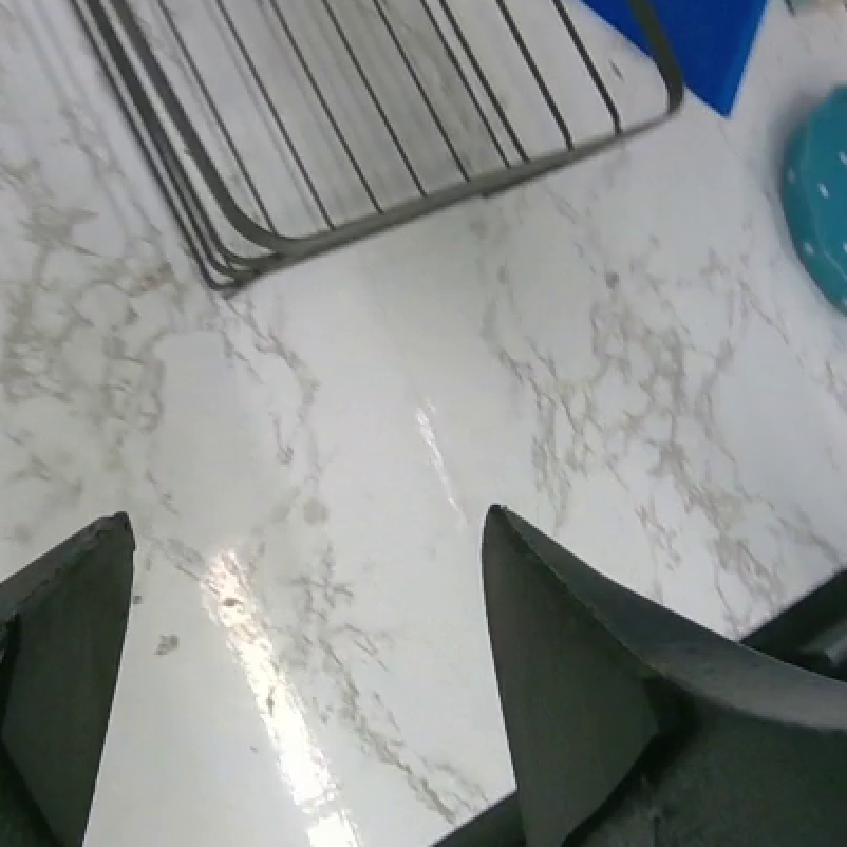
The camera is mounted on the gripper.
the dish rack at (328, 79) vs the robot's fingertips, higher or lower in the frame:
higher
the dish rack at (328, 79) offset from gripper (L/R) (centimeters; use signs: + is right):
+1
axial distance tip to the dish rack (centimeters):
35
